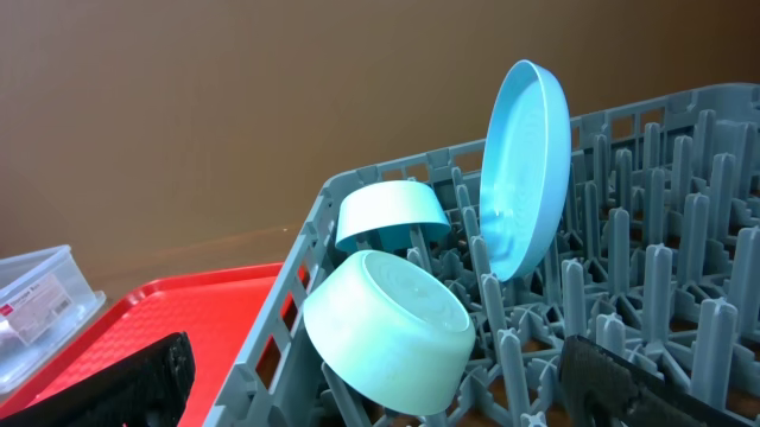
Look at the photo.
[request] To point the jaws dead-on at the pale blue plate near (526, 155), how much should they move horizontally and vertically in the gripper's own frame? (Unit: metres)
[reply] It's 0.135 m right and 0.028 m down.
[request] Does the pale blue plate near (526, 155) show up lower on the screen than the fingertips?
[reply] No.
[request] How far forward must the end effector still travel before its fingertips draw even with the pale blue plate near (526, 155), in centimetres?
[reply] Looks like 27.0 cm.
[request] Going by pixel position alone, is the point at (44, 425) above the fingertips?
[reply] No.
